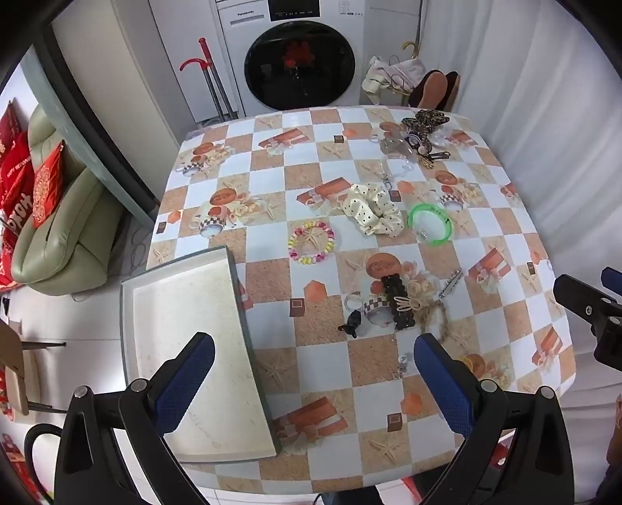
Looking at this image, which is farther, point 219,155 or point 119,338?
point 119,338

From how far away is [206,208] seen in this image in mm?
397

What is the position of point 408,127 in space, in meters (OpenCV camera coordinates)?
(0.212, -0.310, 0.444)

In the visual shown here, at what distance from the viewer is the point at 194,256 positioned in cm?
32.5

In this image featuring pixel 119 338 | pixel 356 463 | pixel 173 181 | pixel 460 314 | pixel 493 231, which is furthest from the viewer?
pixel 119 338

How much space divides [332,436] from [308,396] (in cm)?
6.4

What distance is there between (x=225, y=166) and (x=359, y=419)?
0.496 metres

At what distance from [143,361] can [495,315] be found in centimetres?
55.9

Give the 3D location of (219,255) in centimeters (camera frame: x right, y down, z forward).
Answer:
(-14.1, -1.5, 33.9)

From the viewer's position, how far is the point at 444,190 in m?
0.390

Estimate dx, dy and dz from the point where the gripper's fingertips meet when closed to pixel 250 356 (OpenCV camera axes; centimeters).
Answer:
(-7.7, 7.6, 13.9)

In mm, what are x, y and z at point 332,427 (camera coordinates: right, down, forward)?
(23, 206, 254)

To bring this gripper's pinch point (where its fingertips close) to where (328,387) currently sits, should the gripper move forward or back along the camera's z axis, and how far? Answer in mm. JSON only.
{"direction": "forward", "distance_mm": 146}

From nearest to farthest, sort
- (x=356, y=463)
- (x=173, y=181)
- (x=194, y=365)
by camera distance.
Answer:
(x=194, y=365)
(x=356, y=463)
(x=173, y=181)

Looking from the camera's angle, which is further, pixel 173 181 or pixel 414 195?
pixel 173 181

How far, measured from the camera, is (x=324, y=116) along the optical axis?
1.574 feet

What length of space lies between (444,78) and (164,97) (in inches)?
41.38

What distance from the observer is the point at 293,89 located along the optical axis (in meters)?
0.872

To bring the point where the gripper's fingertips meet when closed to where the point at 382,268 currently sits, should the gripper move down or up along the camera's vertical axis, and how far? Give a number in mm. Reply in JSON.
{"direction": "up", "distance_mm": 31}

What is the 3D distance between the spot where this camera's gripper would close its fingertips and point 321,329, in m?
0.184

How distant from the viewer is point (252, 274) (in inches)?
13.47

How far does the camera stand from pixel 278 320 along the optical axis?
0.315 metres

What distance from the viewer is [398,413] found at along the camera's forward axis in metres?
0.255

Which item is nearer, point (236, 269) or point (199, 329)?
point (199, 329)

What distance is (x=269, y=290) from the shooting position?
332mm

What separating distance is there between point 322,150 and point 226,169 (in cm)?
19.6

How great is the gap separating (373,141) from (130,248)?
4.207 ft
